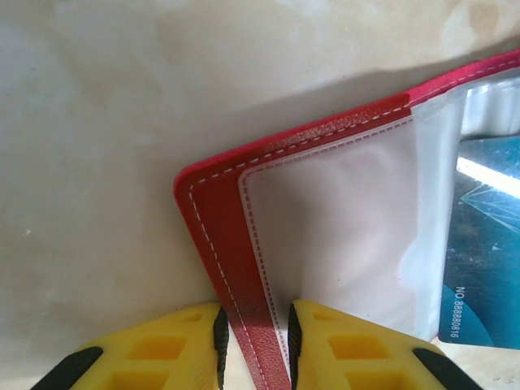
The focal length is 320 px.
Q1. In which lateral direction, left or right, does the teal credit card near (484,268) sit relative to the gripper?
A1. right

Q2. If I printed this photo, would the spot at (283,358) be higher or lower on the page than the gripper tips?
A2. lower

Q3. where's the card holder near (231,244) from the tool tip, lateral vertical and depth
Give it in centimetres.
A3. left: 0.6cm / up: 2.8cm / back: 0.4cm

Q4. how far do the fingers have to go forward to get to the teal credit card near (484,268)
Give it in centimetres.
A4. 1.4cm

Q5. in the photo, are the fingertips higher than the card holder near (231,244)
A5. no

